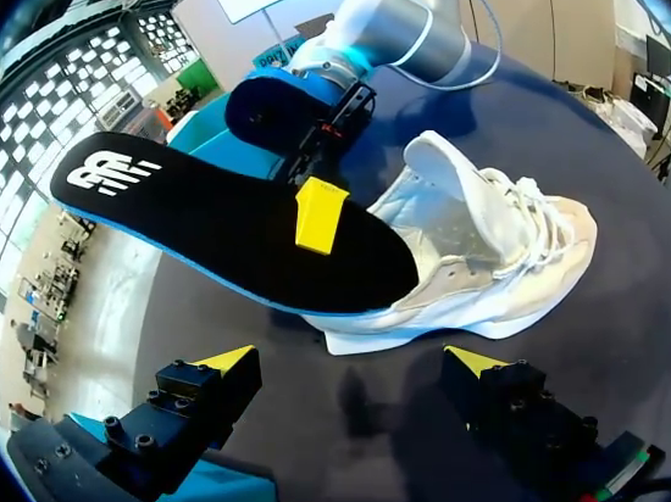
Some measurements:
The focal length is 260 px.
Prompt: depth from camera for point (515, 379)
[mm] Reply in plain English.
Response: The distance between the lens and point (515, 379) is 60 mm.

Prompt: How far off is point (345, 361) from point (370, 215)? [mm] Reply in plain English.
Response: The segment joining point (370, 215) and point (345, 361) has a length of 138 mm.

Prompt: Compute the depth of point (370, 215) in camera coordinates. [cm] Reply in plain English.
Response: From where the picture was taken, point (370, 215) is about 18.7 cm away.

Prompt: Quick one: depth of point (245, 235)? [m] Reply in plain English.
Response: The estimated depth of point (245, 235) from the camera is 0.123 m.

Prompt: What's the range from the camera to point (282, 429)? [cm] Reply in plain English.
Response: Measured from the camera, point (282, 429) is 20.9 cm away.

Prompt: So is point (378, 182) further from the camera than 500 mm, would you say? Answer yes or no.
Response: No.

